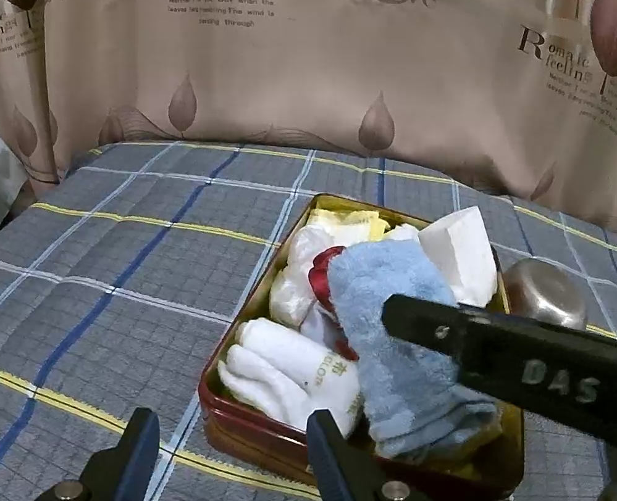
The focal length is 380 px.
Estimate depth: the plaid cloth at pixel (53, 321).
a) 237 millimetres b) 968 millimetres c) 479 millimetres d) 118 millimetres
a)
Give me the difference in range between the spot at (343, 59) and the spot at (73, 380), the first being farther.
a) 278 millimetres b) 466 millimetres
a)
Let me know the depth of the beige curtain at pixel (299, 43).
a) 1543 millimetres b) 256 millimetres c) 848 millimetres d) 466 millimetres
d)
